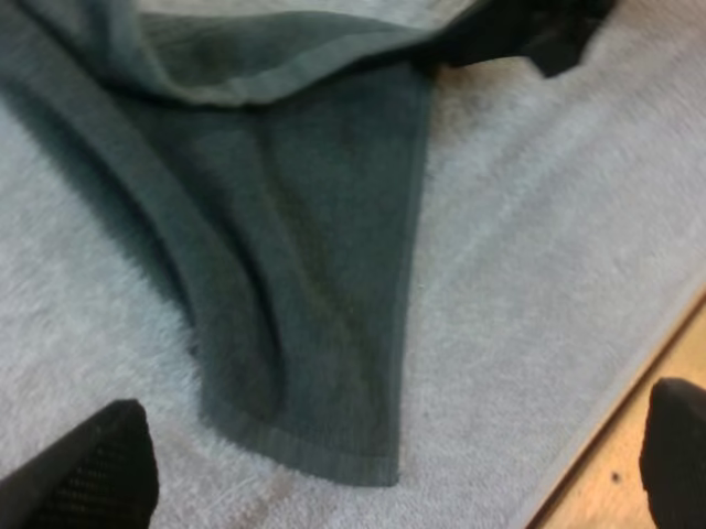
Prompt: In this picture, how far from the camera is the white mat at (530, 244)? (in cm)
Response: 38.1

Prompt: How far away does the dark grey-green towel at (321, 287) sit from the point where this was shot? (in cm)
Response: 33.7

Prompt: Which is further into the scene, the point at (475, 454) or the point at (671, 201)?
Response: point at (671, 201)

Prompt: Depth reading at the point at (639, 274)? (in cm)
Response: 39.4

